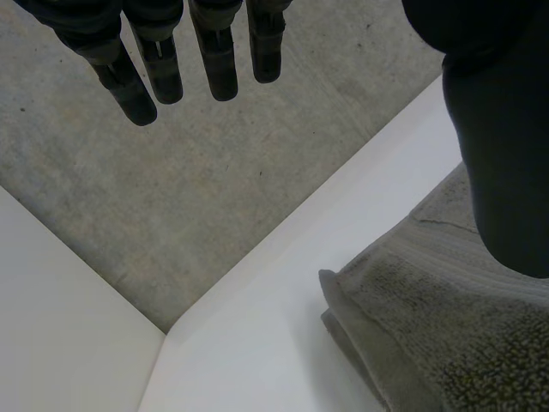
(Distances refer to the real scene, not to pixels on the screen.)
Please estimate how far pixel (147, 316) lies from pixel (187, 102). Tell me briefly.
The straight-line distance between pixel (147, 316) and pixel (187, 102) is 42 cm.
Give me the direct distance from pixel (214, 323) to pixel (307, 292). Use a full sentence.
The real-world distance between pixel (214, 323) and pixel (307, 292) is approximately 19 cm.
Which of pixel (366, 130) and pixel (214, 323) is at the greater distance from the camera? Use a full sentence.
From the camera's viewpoint, the farther of pixel (366, 130) and pixel (214, 323) is pixel (366, 130).
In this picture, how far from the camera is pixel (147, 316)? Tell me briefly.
Pixel (147, 316) has a depth from the camera of 66 cm.
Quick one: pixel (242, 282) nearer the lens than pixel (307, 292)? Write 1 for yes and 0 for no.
0
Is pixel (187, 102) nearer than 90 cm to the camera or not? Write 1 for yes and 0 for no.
1
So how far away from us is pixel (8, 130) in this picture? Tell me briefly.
The distance from the camera to pixel (8, 130) is 59 cm.
